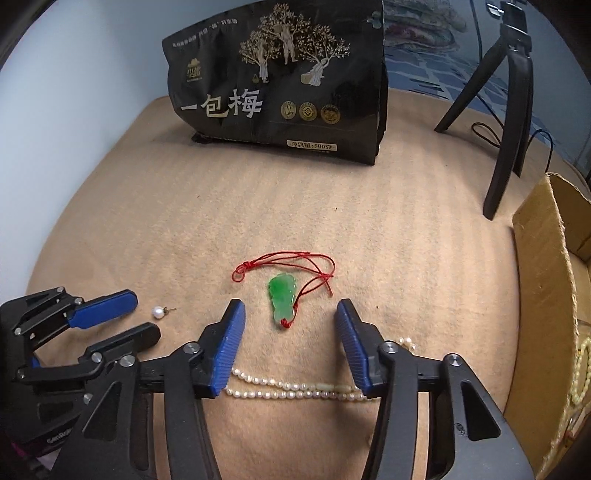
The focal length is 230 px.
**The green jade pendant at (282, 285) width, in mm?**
Around 14 mm.

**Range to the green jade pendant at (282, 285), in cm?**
Around 13.6 cm.

